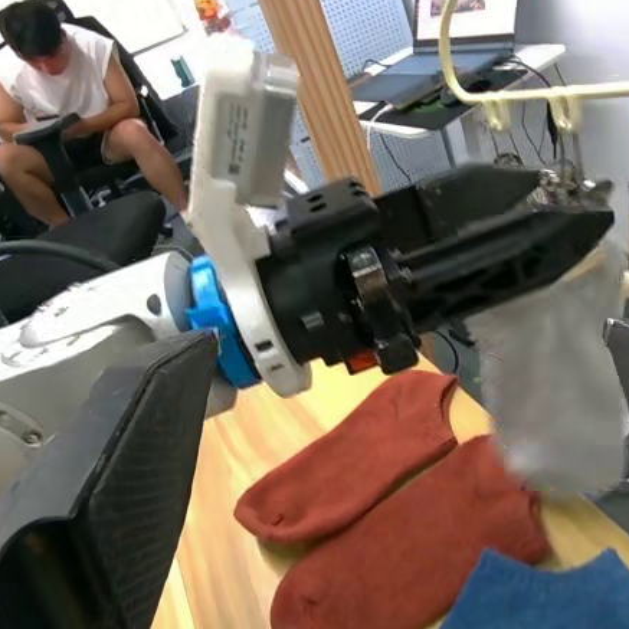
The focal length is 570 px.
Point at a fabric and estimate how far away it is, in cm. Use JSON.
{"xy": [396, 433], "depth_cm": 43.2}
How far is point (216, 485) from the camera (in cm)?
46.6
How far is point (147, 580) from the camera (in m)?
0.072
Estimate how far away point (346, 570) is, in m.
0.360
